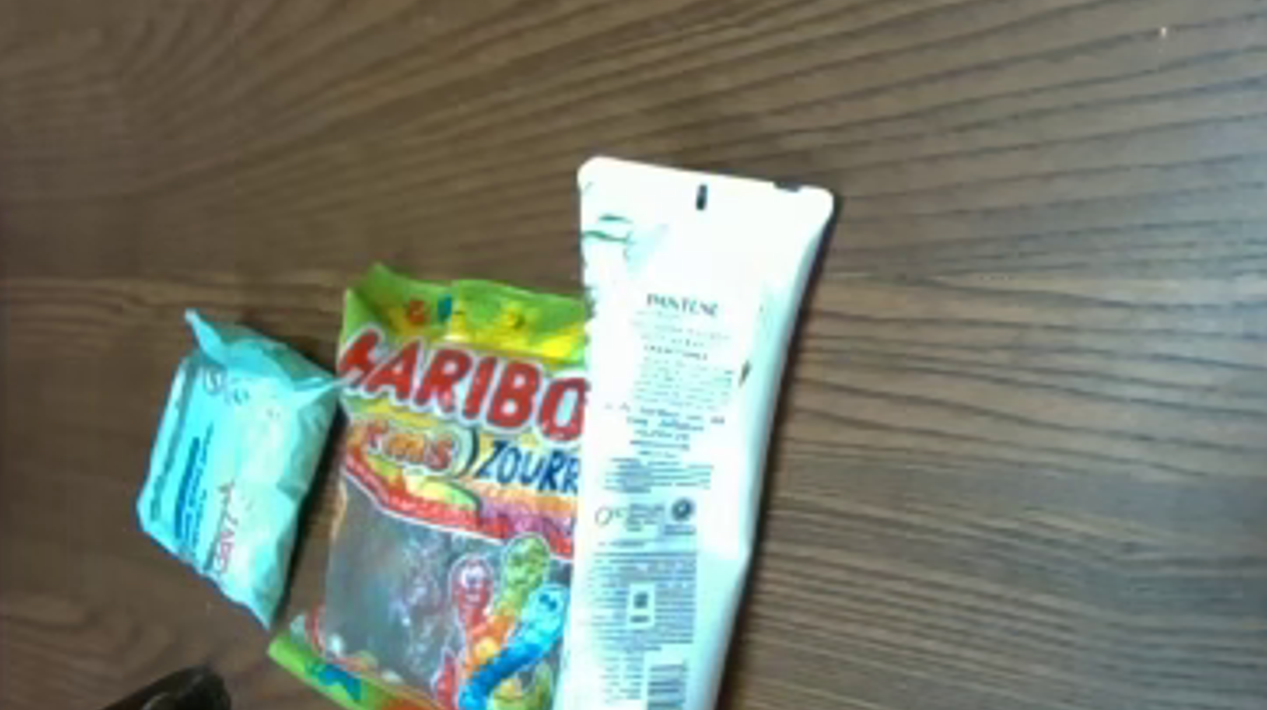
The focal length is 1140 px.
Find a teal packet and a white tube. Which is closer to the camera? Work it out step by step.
Teal packet: pixel (246, 424), depth ≈ 44.2 cm
White tube: pixel (705, 239), depth ≈ 34.5 cm
Comparison: 34.5 < 44.2
Answer: white tube
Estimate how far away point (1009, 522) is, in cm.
32.9
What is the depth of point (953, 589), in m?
0.338
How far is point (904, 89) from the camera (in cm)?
34.4
